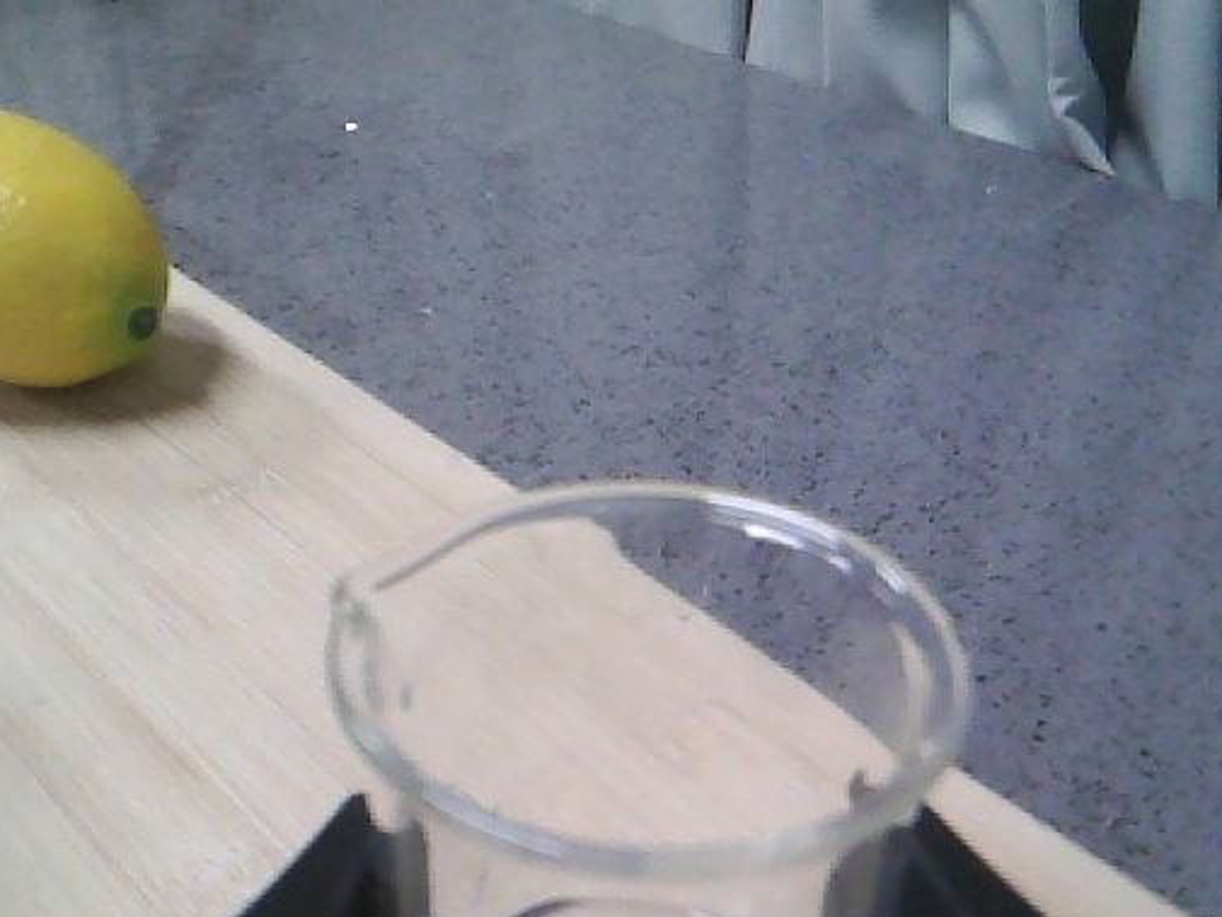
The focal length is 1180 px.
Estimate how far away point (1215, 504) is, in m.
0.31
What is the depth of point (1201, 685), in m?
0.26
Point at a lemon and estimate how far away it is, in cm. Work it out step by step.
Pixel: (13, 255)
Opposite edges: (14, 114), (14, 381)
Span in pixels = 381 - 114 = 267 px
Real span ≈ 6.3 cm
Distance = focal length × real span / span in pixels = 1180 × 6.3 / 267 = 27.8 cm
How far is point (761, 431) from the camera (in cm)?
33.1
